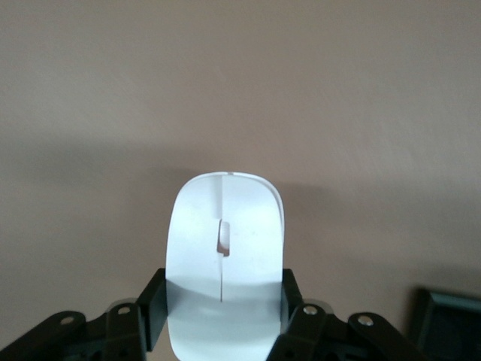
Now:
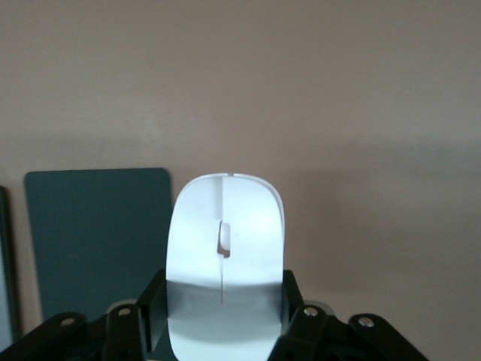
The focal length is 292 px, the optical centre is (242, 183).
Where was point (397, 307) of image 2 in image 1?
[62, 180]
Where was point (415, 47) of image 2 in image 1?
out of view
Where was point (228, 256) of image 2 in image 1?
moved
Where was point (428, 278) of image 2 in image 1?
[96, 142]
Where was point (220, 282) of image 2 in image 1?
moved
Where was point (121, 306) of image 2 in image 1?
on the gripper
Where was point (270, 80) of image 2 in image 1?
out of view
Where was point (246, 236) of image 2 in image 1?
moved
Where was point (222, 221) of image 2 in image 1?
moved
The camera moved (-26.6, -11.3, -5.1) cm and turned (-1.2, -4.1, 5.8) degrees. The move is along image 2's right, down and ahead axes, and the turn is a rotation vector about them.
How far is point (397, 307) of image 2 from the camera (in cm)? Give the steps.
Same point in image 1: (62, 180)
Lens distortion: small
Without the rotation = (62, 180) rotated by (1.2, 4.1, -5.8) degrees = (90, 191)
Parallax in x = 90 - 397 = -307 px
Pixels from centre = 90 - 242 = -152 px
Depth = (focal length × move right - pixels from centre × move ahead) / parallax = (292 × (-26.6) - (-152) × (-5.1)) / (-307) = (-7767.2 - 775.2) / (-307) = -8542.4 / (-307) = 27.8 cm
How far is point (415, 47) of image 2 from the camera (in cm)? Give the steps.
Same point in image 1: out of view, so can't triangulate
Depth ≈ 24.4 cm
